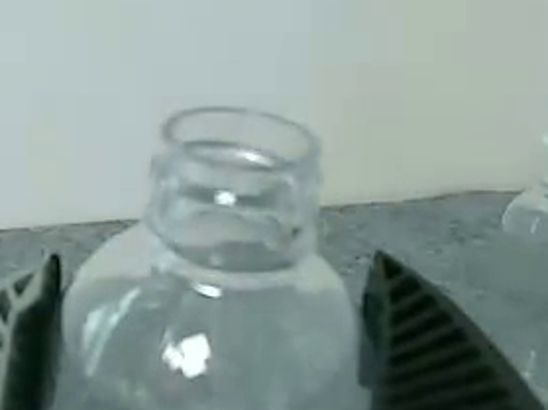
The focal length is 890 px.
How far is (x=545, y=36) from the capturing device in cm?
48.3

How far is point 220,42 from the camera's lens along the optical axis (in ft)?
1.42

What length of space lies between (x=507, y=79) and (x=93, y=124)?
0.22m

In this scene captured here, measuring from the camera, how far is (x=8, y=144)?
429 millimetres

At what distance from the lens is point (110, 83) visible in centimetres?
42.8

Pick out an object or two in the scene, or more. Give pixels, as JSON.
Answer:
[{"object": "clear bottle", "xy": [222, 361]}]

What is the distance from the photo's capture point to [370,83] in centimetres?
47.1

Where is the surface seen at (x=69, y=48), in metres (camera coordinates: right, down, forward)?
(-0.097, -0.074, 0.411)

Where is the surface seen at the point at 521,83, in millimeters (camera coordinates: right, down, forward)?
(132, -66, 496)

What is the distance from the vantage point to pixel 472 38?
0.47 metres

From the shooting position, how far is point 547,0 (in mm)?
471

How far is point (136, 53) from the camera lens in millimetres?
424
